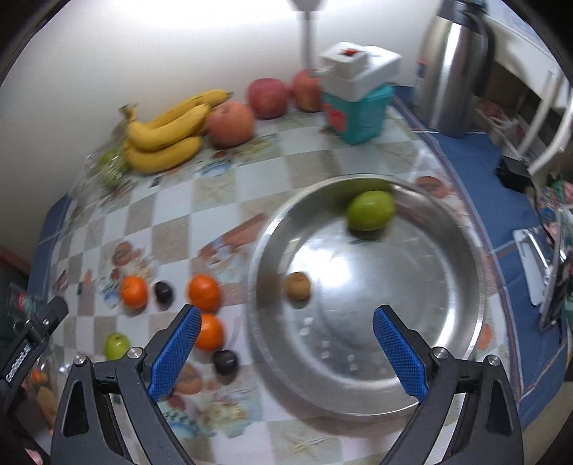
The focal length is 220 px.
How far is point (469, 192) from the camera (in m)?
0.22
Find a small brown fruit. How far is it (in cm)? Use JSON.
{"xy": [297, 285], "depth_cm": 18.8}
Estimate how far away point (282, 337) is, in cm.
18.2
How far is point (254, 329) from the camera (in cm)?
16.9
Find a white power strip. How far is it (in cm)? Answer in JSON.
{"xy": [371, 68], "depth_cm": 16.8}
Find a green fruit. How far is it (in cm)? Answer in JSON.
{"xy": [371, 210], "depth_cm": 19.7}
